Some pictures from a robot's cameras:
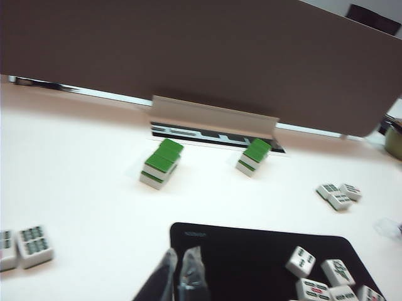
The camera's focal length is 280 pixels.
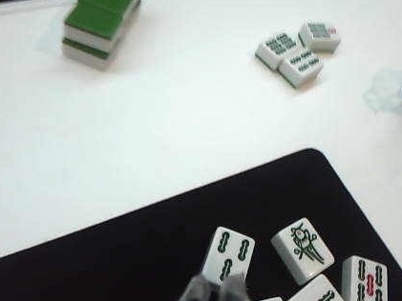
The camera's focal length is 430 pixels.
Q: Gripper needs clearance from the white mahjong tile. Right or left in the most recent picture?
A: Left
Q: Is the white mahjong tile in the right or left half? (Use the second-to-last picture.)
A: Right
